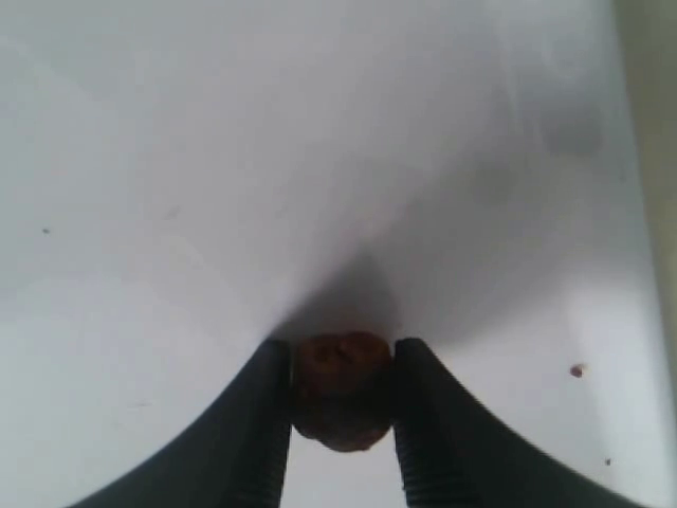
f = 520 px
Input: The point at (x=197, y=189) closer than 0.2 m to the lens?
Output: yes
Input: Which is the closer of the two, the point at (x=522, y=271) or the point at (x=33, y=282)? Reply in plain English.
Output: The point at (x=33, y=282) is closest.
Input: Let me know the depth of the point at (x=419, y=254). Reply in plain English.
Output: Maybe 0.121 m.
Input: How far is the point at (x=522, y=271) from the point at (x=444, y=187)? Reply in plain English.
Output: Roughly 0.033 m.
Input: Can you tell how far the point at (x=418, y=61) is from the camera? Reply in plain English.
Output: Somewhere near 0.102 m.
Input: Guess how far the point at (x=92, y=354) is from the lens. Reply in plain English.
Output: The depth is 0.113 m.
